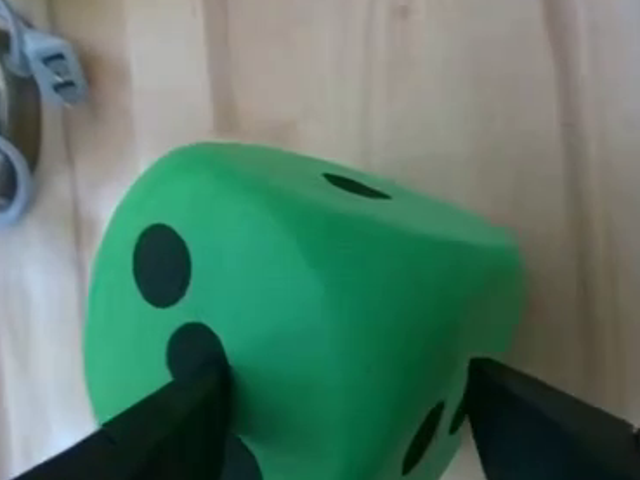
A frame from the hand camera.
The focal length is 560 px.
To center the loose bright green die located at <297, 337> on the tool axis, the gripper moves 1.1 centimeters to the left and 1.9 centimeters up.
